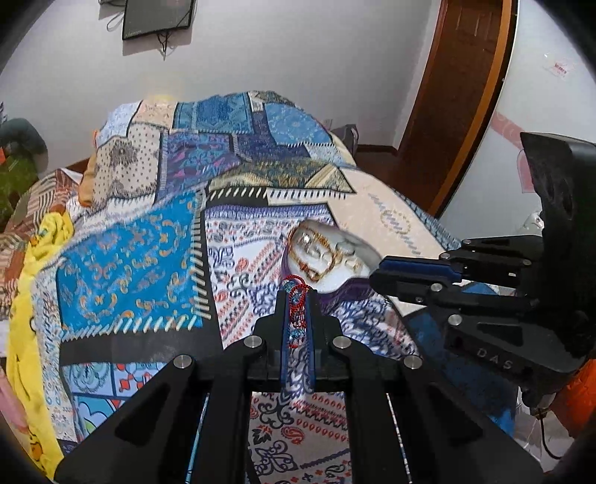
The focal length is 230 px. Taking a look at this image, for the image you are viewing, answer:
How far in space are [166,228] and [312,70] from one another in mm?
1564

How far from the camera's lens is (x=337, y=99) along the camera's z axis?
4.986 ft

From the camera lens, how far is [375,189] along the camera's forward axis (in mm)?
403

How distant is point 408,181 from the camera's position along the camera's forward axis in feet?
6.104

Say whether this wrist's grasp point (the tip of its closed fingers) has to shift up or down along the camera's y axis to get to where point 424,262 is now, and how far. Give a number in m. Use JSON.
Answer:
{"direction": "up", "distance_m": 0.020}

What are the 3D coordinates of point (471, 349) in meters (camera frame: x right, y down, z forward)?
(0.073, 0.046, 0.068)

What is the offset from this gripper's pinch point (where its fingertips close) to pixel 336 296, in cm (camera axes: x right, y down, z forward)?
(3.2, 1.2, 5.5)

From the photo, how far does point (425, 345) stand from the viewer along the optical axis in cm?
17.7

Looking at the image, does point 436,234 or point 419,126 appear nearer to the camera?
point 436,234

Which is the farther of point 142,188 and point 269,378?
point 142,188

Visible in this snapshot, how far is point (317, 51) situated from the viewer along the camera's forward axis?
1158 mm

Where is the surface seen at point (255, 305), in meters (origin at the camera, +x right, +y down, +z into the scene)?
(-0.039, 0.060, 0.201)

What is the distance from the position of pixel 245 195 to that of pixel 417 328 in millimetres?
254

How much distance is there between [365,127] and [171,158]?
1831 mm

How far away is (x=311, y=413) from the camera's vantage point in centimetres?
13.4

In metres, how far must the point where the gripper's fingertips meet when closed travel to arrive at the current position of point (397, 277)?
0.064

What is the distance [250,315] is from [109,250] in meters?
0.187

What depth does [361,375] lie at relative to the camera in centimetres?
6.2

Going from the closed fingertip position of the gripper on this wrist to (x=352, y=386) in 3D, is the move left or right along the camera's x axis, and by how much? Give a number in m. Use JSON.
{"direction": "right", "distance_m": 0.017}

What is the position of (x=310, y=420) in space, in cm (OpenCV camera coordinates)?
(0.9, 13.3, 13.0)

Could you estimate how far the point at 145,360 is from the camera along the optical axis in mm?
131

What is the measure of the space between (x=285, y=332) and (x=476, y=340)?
83 millimetres

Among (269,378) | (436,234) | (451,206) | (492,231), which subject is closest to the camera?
(269,378)

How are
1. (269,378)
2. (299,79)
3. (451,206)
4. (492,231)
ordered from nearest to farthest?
1. (269,378)
2. (492,231)
3. (451,206)
4. (299,79)

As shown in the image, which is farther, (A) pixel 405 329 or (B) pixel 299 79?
(B) pixel 299 79

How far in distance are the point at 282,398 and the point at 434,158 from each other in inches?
79.92

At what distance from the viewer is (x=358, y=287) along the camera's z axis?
20.3 centimetres
